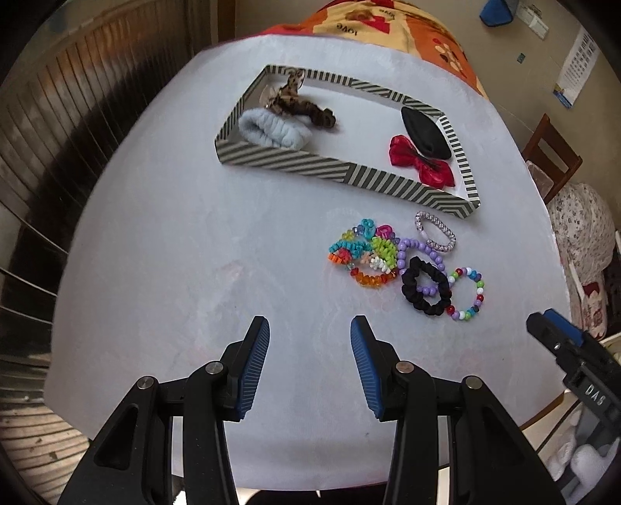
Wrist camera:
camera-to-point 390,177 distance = 23.4 centimeters
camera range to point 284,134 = 23.5 centimeters
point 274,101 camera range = 22.6 centimeters
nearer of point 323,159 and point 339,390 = Point 339,390
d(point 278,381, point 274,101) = 28.4 centimeters
